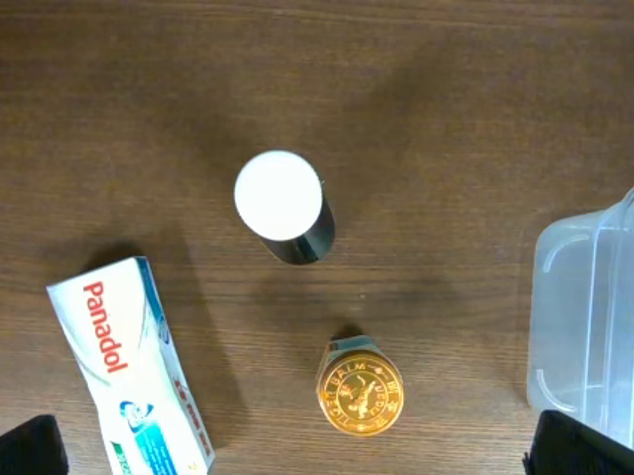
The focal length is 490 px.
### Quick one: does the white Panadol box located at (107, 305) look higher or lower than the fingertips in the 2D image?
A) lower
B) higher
B

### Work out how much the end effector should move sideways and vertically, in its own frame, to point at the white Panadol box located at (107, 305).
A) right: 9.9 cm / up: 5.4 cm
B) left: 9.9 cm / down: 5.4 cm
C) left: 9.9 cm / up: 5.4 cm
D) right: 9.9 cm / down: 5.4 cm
B

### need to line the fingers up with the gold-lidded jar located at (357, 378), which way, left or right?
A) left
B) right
B

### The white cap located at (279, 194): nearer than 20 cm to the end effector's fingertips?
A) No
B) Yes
B

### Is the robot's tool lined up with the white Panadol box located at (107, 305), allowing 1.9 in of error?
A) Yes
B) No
B

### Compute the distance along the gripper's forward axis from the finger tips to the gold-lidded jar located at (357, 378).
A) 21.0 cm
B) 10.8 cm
B

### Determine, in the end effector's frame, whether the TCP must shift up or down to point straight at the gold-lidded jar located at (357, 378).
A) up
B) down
B

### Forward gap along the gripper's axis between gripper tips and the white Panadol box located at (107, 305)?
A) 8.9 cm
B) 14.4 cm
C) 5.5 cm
B

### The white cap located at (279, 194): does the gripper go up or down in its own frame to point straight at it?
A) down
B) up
B

